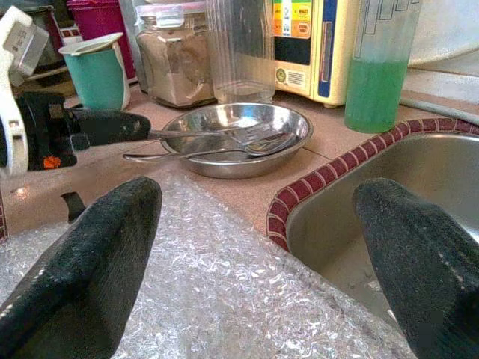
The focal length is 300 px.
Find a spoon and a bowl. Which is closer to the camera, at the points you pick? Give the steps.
Spoon: at (270, 145), depth: about 33.7 cm
Bowl: at (230, 164), depth: about 27.8 cm
Comparison: 27.8 < 33.7
Closer: bowl
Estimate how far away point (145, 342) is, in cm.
14.2
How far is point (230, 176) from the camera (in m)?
0.292
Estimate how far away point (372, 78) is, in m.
0.332
